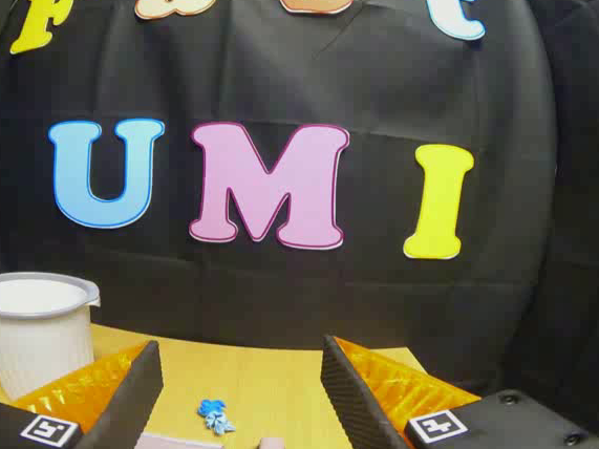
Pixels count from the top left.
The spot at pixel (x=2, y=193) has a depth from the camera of 634mm.
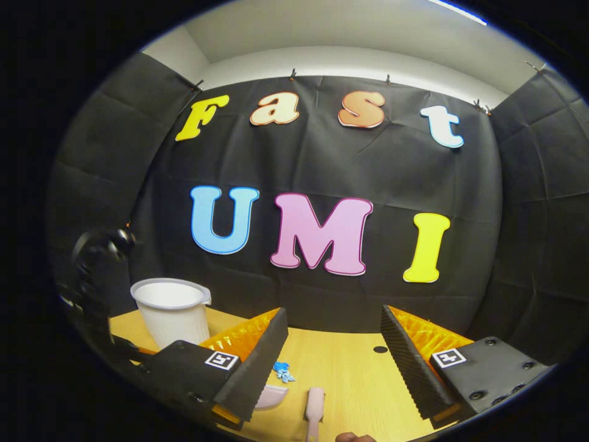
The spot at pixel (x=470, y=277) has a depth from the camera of 524mm.
